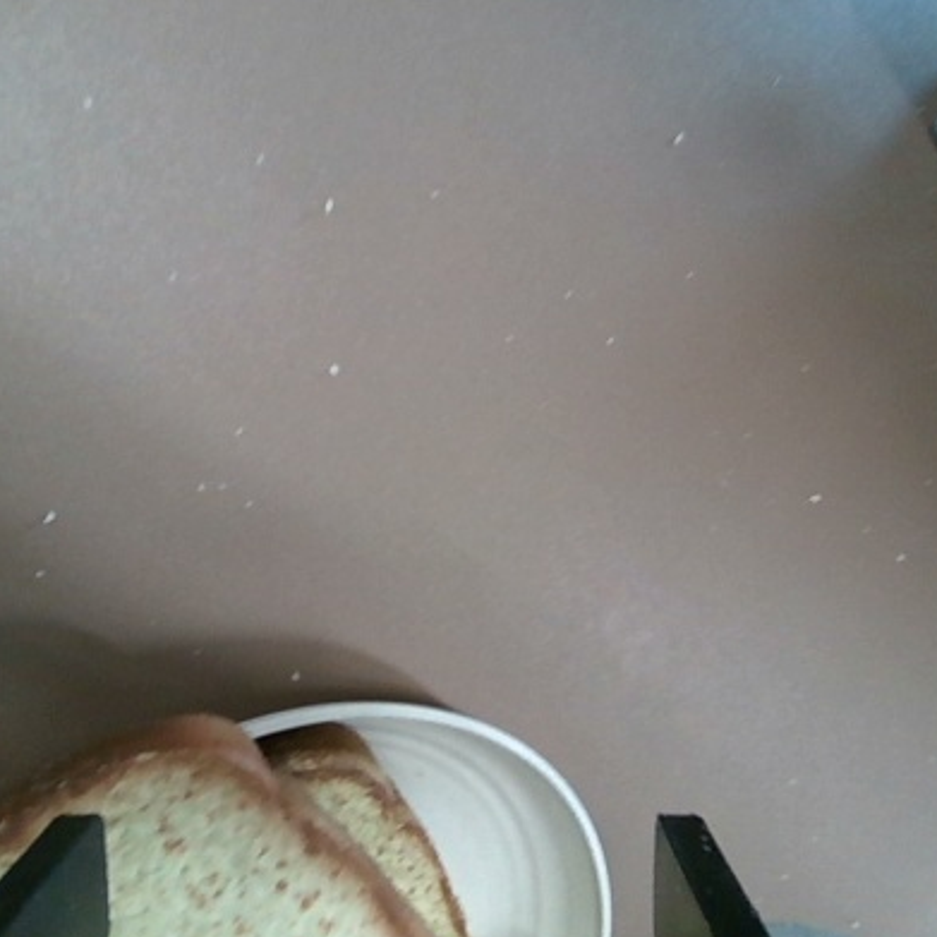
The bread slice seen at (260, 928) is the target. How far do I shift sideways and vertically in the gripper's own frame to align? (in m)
left by 0.028 m and down by 0.033 m
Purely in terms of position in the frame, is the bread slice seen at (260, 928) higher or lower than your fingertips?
lower
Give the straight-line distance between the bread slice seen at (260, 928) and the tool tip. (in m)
0.051 m
